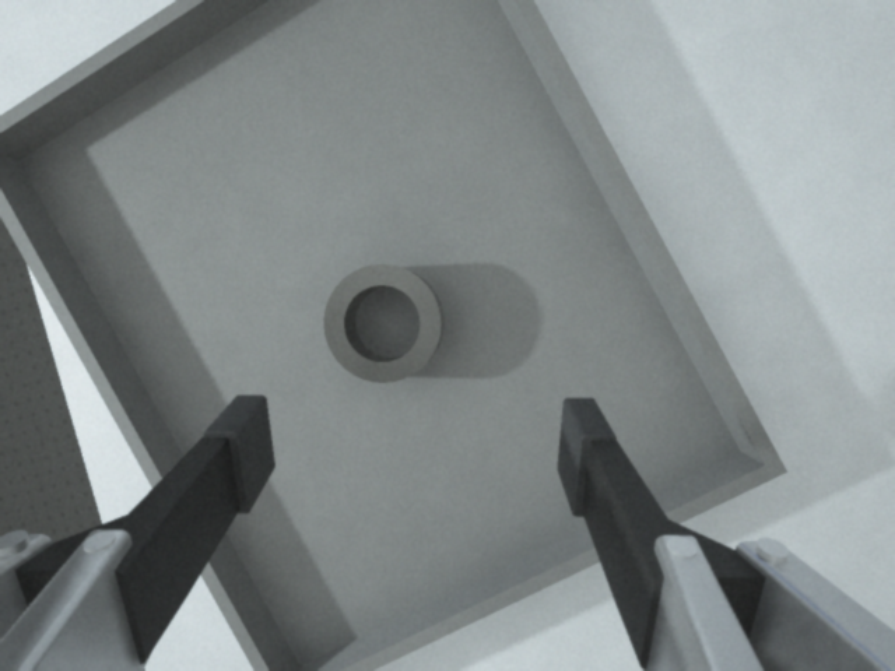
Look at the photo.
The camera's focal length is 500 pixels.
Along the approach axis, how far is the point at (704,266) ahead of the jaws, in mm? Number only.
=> 91
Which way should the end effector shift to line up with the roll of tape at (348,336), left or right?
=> left
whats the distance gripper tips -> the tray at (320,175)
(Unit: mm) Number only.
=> 138
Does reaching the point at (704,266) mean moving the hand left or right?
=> right
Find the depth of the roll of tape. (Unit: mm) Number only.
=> 214
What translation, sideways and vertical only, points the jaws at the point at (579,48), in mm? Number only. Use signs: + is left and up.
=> [-65, 119]
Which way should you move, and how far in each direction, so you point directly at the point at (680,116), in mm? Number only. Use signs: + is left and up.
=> [-108, 91]
